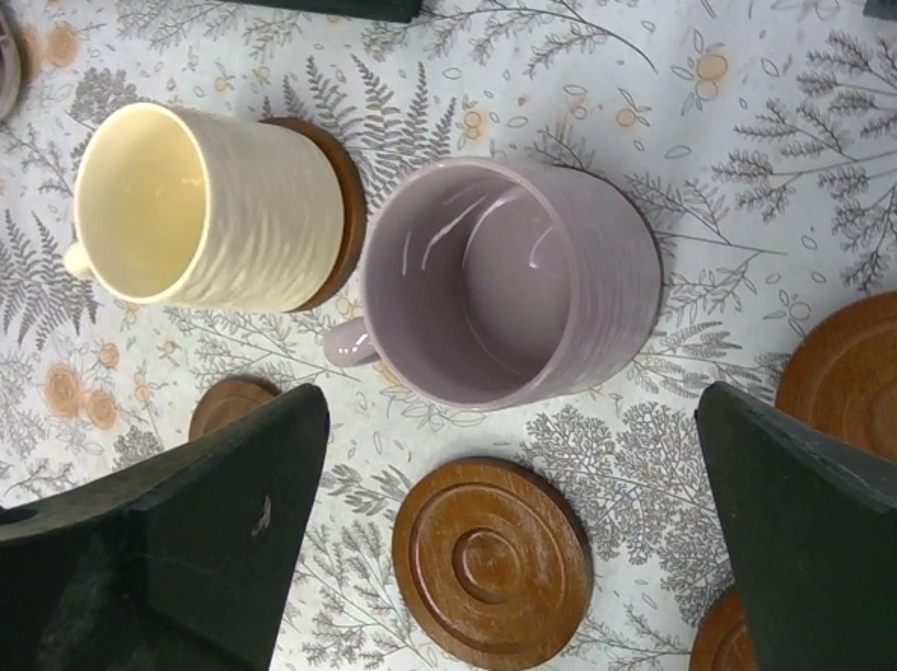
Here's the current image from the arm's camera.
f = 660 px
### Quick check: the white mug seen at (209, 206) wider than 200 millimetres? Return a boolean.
False

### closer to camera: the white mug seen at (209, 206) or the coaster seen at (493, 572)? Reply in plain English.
In the comparison between the white mug seen at (209, 206) and the coaster seen at (493, 572), the closer to the camera is the white mug.

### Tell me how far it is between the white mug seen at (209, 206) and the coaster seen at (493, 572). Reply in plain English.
Taking depth into account, the white mug seen at (209, 206) and the coaster seen at (493, 572) are 22.3 centimetres apart.

